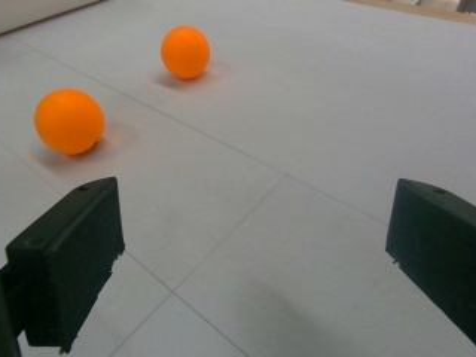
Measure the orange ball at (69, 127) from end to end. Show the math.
True span ~ 3.8 cm
Opposite edges: (69, 89), (69, 153)
Apparent span = 153 - 89 = 64 px
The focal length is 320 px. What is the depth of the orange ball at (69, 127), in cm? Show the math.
Depth = focal length * true span / apparent span = 320 * 3.8 / 64 = 19.0 cm
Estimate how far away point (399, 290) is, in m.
0.139
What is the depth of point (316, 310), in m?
0.135
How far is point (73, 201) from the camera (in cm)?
8.1
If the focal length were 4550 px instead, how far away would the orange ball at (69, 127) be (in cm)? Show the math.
Depth = focal length * true span / apparent span = 4550 * 3.8 / 64 = 270.2 cm
